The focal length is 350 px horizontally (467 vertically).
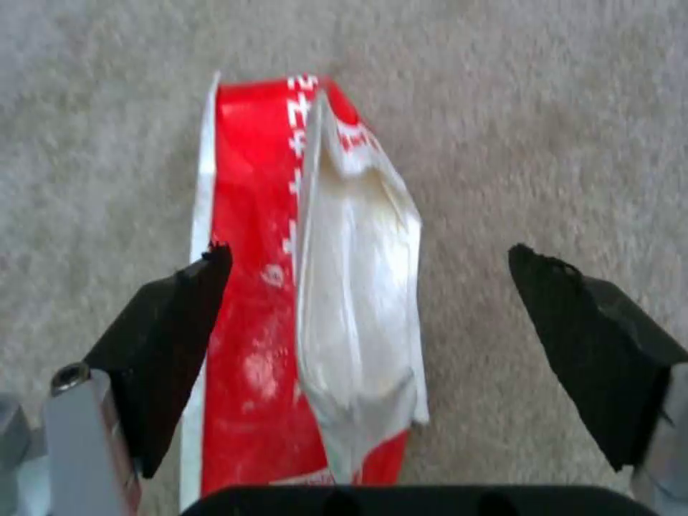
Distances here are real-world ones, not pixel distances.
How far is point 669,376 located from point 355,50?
17.2 centimetres

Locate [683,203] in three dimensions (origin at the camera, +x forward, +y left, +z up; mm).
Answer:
(178, -175, 21)

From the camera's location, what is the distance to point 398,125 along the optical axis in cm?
18.2

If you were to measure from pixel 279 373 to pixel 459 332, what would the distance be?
3.26 inches

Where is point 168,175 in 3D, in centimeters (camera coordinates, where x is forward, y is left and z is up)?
(17.2, 8.8, 3.1)

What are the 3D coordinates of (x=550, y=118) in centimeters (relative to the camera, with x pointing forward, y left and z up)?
(18.6, -11.2, 5.7)

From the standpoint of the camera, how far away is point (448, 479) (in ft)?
0.476

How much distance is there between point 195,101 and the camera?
0.182 m

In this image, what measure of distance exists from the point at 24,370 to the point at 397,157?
0.608 feet

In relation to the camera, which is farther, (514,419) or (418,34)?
(418,34)

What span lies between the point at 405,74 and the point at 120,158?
0.152 metres

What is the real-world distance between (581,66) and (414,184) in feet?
0.375

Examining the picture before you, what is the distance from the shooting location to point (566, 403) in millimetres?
154

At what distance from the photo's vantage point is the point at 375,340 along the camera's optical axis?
13.1 centimetres

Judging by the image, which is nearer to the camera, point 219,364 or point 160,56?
point 219,364

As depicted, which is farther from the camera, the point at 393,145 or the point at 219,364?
the point at 393,145

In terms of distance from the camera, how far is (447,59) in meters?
0.193

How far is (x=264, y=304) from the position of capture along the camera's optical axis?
0.465ft

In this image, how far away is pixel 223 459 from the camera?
13.1 cm

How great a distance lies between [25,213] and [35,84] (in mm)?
55

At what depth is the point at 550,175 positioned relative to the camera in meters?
0.179
